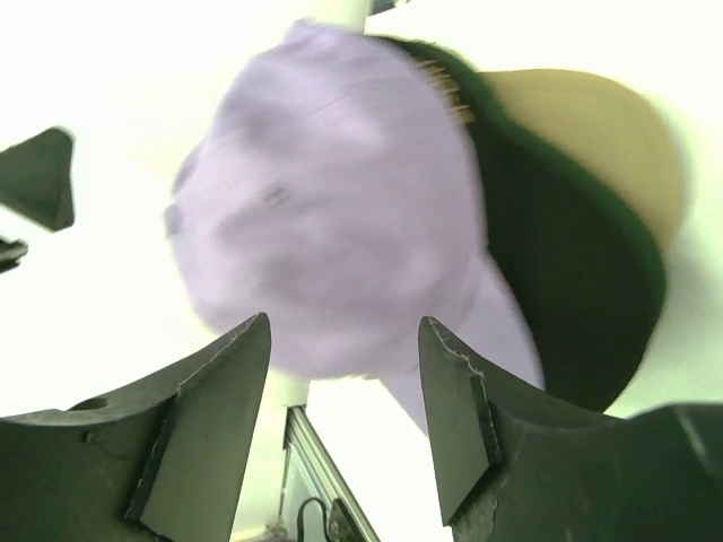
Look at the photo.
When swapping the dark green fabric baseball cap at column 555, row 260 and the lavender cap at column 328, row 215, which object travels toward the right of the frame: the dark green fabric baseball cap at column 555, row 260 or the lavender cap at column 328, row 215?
The lavender cap.
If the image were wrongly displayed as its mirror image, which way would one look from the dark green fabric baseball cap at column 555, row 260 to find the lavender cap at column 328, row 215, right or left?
Right.
